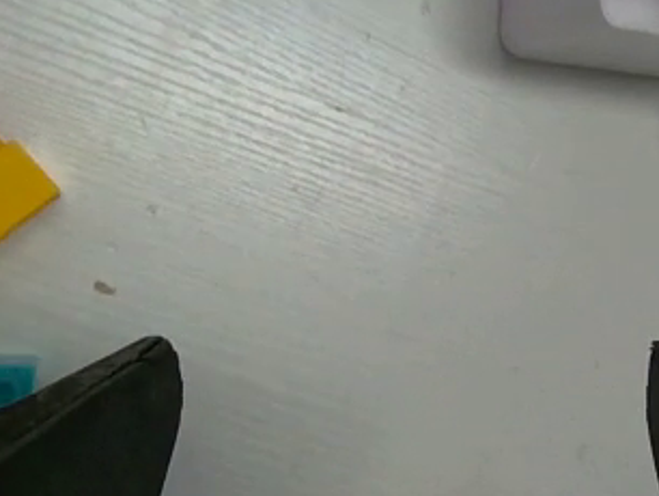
Question: Looking at this photo, what's the depth of the spot at column 285, row 434?
A) 615 millimetres
B) 78 millimetres
C) 309 millimetres
D) 156 millimetres
Answer: C) 309 millimetres

Question: Please tell me whether the spot at column 136, row 436 or the spot at column 584, row 419 is farther from the camera.
A) the spot at column 136, row 436
B) the spot at column 584, row 419
Answer: B) the spot at column 584, row 419

Question: camera to the spot at column 625, row 253 distance pls
A) 345 millimetres
B) 519 millimetres
Answer: A) 345 millimetres

Question: Give me the depth of the spot at column 595, row 76.
A) 155 millimetres
B) 337 millimetres
C) 71 millimetres
Answer: B) 337 millimetres

